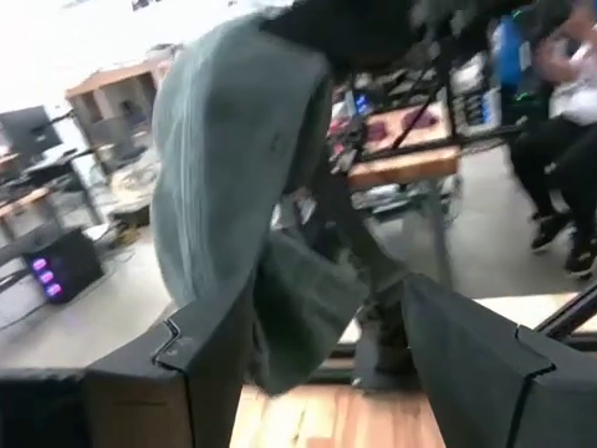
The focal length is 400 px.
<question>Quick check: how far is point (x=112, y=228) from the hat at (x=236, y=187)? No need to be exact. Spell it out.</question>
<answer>Four hundred thirty-eight centimetres</answer>
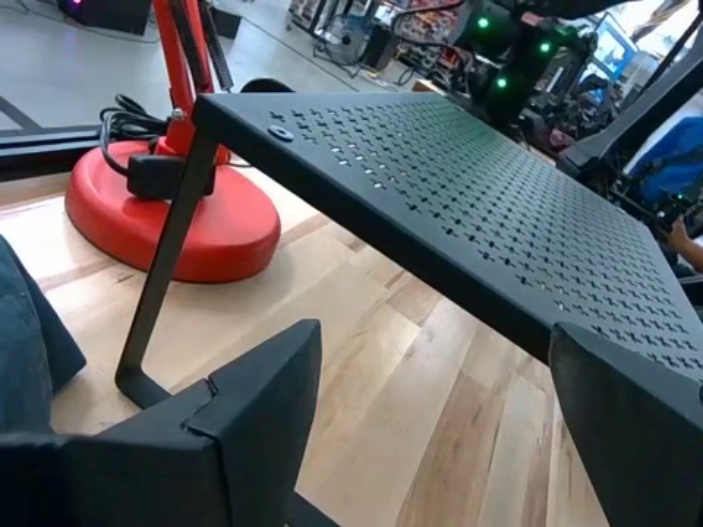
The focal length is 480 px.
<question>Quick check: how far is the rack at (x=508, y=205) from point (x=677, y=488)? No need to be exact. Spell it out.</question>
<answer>Eighteen centimetres</answer>
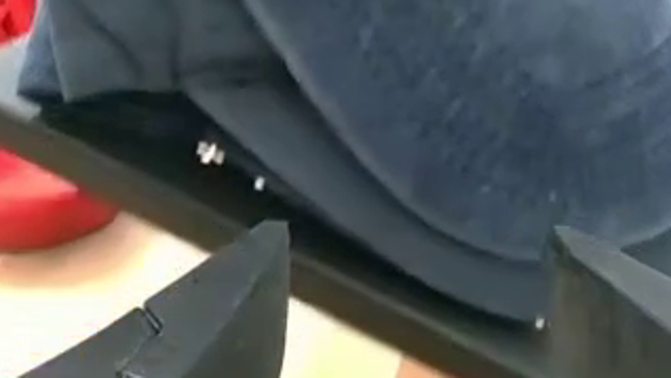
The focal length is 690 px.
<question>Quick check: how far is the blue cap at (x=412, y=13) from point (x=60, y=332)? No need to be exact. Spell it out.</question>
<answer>Twenty-three centimetres</answer>
